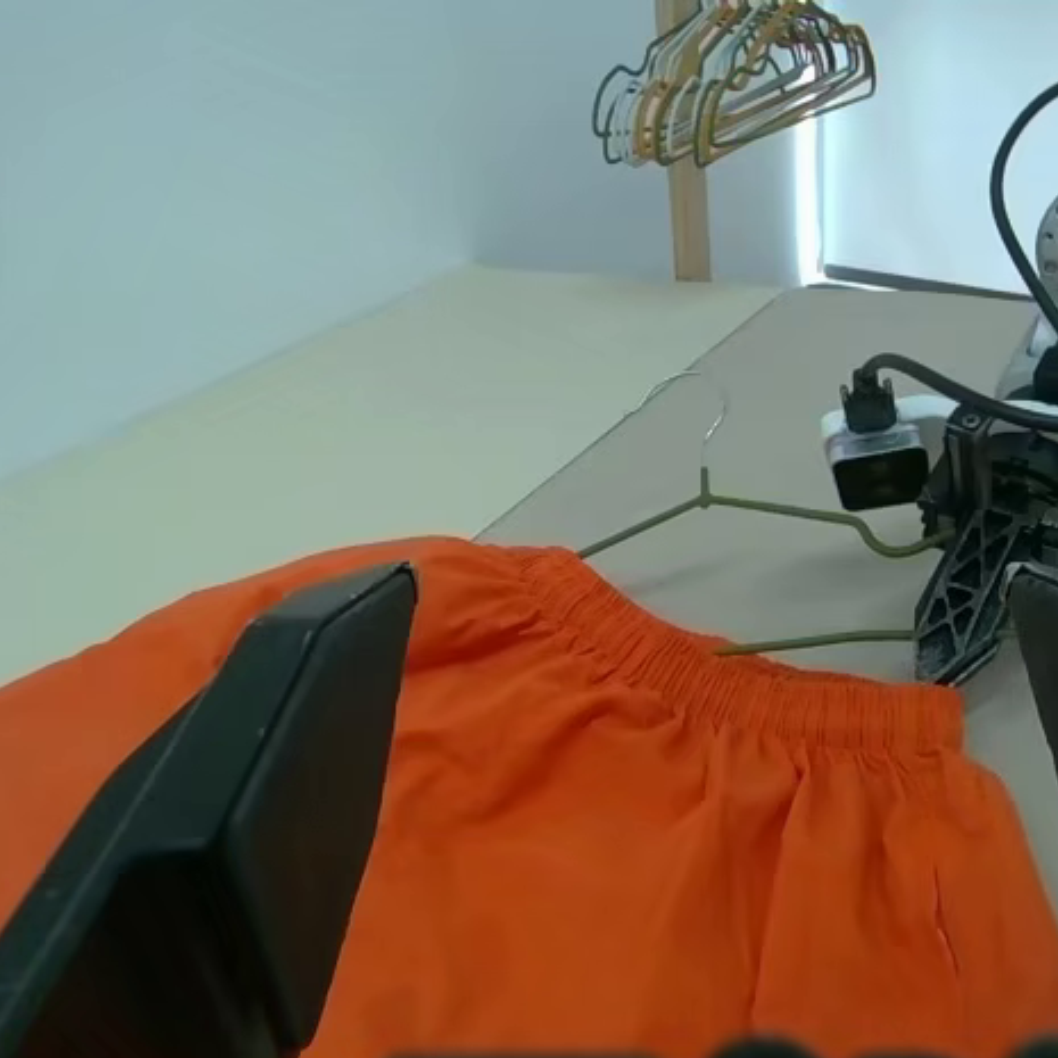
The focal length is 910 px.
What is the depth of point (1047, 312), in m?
0.389
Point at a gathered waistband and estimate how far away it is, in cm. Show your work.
Pixel: (742, 692)
Edge pixels: (534, 599), (942, 747)
Size in pixels = √((942 − 534)² + (747 − 599)²) = 434 px
Real size ≈ 18.5 cm
Depth = focal length × real size / size in pixels = 910 × 18.5 / 434 = 38.8 cm
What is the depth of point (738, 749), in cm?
34.8
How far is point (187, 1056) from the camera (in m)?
0.064
